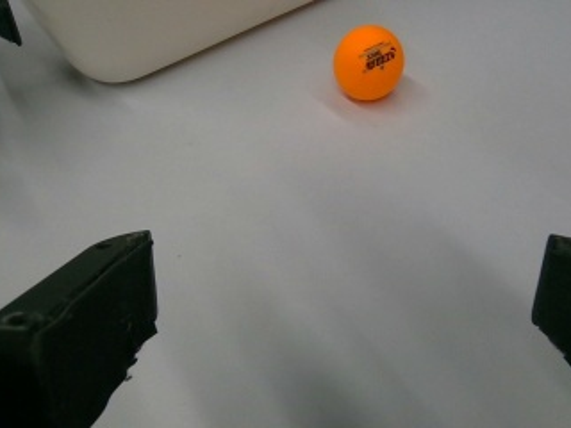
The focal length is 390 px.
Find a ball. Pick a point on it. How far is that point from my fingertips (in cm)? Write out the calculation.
Where the fingertips would meet: pixel (335, 236), depth ≈ 11.2 cm
Ball: pixel (368, 61), depth ≈ 20.4 cm
Forward = object depth - fingertip depth = 20.4 - 11.2 = 9.2 cm
Right of the fingertips ≈ 2.5 cm
Down from the fingertips ≈ -8.7 cm
Total distance = √(forward² + right² + down²) = √(9.2² + 2.5² + (-8.7)²) = 12.9 cm
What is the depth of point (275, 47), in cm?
27.5
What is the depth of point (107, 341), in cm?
6.8
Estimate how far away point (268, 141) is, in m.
0.217
